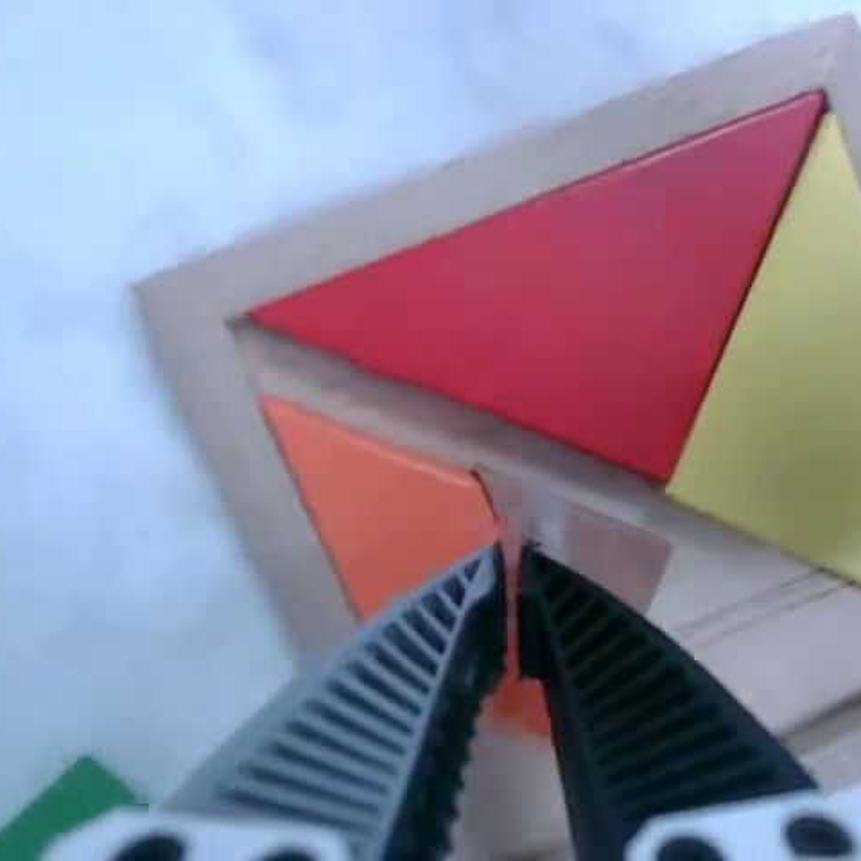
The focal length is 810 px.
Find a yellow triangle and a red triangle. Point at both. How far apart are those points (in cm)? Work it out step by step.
Yellow triangle: pixel (815, 449), depth ≈ 13.4 cm
Red triangle: pixel (576, 313), depth ≈ 12.7 cm
Offset in the image plane ≈ 4.5 cm
Depth offset = 13.4 - 12.7 = 0.7 cm
Total distance = √(offset in the image plane² + depth offset²) = √(4.5² + 0.7²) = 4.6 cm
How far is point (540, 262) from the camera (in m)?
0.13
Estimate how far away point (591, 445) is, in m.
0.13
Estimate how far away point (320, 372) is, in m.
0.13
